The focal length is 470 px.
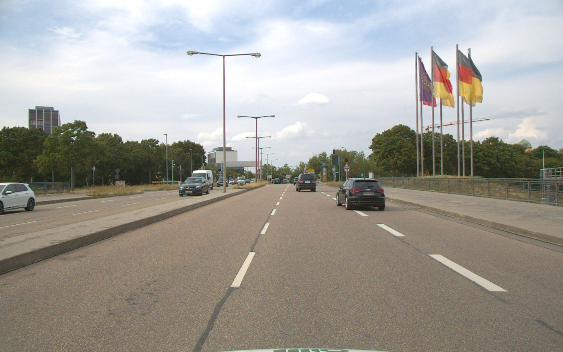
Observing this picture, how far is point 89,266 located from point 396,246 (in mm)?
6086

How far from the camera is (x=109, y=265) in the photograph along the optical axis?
7.66 m

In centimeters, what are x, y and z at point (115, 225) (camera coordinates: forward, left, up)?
(1185, 426, -124)

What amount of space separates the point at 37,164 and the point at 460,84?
64358 mm

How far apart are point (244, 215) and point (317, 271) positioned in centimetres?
1076

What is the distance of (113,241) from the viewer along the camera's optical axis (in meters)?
10.5

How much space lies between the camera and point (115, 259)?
27.2ft

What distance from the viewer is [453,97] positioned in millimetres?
77362

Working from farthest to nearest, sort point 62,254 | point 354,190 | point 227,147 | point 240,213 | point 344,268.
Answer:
1. point 227,147
2. point 354,190
3. point 240,213
4. point 62,254
5. point 344,268

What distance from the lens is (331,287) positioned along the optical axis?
6373 millimetres

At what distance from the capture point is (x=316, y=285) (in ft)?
21.7

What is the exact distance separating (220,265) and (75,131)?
71.9 metres

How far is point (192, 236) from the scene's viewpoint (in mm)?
11520

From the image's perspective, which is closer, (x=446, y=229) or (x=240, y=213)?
(x=446, y=229)

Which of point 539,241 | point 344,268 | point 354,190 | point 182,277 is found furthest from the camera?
point 354,190

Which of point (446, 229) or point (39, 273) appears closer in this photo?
point (39, 273)

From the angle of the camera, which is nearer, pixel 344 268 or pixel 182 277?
pixel 182 277

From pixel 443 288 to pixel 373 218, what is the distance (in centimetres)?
1084

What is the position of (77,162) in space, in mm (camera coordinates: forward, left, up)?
(71664, 31592, 1585)

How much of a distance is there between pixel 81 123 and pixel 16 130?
1286cm

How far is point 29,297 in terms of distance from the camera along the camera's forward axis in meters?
5.70

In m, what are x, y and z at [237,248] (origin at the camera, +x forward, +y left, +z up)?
(9.73, 0.99, -1.47)

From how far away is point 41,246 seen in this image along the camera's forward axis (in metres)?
8.34
